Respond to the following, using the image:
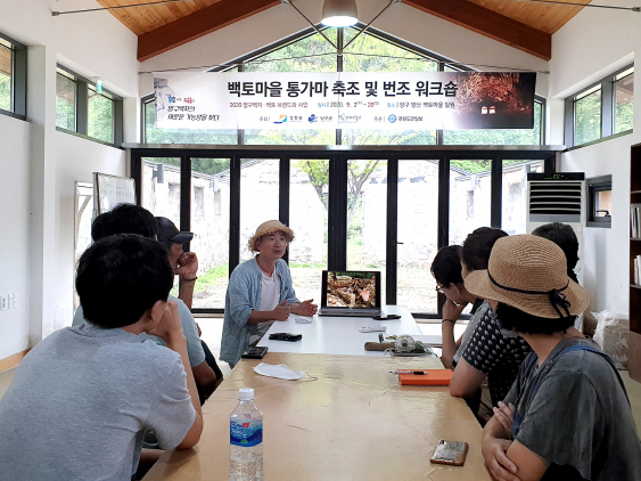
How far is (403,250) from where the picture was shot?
8.00 metres

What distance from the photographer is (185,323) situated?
241cm

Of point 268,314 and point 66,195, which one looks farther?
point 66,195

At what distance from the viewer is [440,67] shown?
25.5ft

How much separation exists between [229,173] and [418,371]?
605cm

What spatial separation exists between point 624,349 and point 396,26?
475 centimetres

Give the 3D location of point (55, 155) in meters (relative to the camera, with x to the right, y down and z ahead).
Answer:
(-2.62, -0.84, 5.92)

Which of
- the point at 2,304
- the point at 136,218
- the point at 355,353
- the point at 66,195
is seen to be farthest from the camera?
the point at 66,195

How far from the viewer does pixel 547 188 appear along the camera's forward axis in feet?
22.0

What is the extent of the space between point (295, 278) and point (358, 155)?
1.85 meters

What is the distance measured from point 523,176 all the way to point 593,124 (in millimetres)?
1210

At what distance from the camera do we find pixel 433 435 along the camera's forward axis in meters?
1.81

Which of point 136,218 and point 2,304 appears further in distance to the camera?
point 2,304

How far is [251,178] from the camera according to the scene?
808 centimetres

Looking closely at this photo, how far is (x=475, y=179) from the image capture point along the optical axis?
7.88m

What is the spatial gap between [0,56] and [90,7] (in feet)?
4.73

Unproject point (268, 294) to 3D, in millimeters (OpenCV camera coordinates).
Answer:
(-359, 370, 4118)

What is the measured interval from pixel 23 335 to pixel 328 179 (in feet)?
13.5

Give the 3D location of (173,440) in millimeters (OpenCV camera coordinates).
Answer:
(-371, 504, 1527)

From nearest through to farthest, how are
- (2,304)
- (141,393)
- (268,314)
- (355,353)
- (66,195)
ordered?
1. (141,393)
2. (355,353)
3. (268,314)
4. (2,304)
5. (66,195)

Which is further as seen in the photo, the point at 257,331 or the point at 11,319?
the point at 11,319

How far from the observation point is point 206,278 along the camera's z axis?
8.25 m

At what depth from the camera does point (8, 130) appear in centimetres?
526
